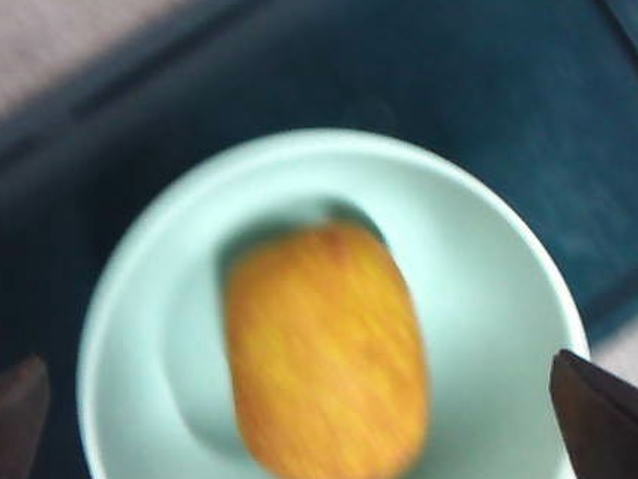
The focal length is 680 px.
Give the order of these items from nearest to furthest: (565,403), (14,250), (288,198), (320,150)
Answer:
1. (565,403)
2. (320,150)
3. (288,198)
4. (14,250)

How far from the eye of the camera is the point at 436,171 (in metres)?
0.174

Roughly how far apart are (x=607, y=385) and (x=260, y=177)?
103 millimetres

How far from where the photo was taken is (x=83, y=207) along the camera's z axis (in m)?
0.222

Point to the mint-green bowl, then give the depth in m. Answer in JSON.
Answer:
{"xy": [493, 263], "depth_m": 0.186}

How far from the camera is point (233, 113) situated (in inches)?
8.86

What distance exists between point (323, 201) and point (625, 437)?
0.113 m

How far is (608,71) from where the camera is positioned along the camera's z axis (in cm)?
23.3

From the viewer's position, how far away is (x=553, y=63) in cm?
23.2

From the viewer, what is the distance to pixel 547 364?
182mm

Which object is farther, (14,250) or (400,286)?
(14,250)

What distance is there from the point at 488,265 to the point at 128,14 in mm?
143

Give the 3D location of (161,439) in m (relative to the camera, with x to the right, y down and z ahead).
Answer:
(-0.044, 0.056, 0.193)

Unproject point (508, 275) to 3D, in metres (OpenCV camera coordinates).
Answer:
(0.050, 0.010, 0.184)

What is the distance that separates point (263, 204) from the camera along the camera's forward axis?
19.3 centimetres

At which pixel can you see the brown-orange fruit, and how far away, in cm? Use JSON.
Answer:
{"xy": [326, 359], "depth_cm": 18.3}

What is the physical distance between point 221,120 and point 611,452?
0.523 feet

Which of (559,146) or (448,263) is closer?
(448,263)

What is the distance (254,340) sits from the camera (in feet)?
0.604
